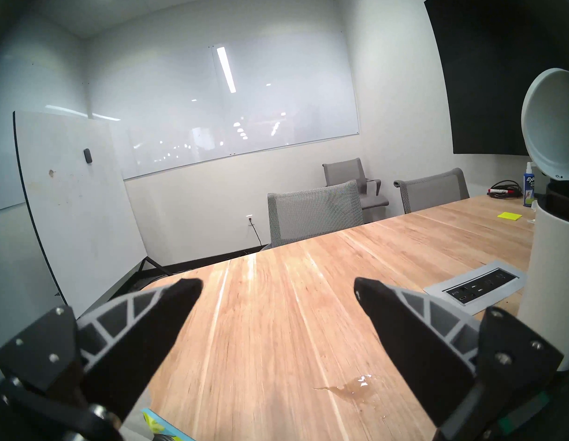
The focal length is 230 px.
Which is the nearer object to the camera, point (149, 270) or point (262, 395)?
point (262, 395)

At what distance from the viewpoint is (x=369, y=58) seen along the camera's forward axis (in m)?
2.006

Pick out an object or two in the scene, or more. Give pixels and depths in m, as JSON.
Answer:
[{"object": "spill", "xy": [354, 387], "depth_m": 0.295}]

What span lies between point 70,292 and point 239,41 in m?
2.811

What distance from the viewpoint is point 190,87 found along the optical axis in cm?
227.2

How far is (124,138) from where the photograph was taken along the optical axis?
7.502 feet

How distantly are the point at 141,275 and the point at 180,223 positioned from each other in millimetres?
875

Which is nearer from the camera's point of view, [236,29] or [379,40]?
[379,40]

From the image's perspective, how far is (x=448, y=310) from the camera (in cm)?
7.1

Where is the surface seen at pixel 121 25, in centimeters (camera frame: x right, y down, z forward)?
(-187.5, -227.2, 198.2)

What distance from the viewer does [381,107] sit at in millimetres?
2083

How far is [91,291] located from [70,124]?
1.357 metres

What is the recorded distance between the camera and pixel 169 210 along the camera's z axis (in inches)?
99.15

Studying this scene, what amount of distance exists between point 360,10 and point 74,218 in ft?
10.268

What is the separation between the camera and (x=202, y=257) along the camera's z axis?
8.823ft

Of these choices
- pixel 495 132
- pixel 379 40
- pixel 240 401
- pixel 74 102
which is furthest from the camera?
pixel 74 102

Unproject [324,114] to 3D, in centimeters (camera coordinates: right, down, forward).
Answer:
(45.6, -120.0, 250.3)

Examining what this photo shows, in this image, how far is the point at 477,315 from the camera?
1.173 ft
